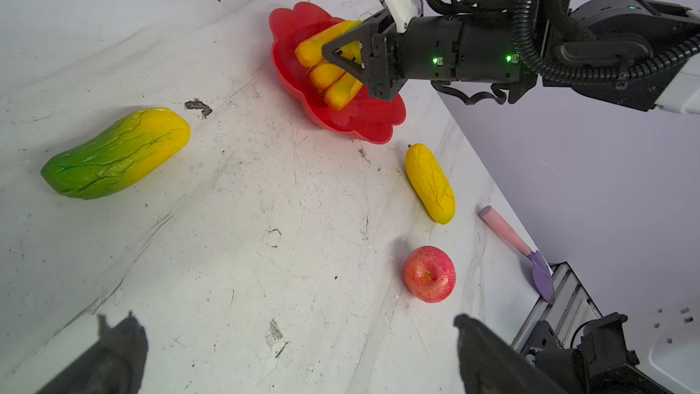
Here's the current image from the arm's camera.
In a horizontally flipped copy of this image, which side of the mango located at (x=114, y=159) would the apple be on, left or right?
left
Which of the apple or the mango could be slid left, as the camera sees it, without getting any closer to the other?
the mango
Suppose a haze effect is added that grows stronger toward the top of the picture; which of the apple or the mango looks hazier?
the mango
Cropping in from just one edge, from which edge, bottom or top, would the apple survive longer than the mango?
top
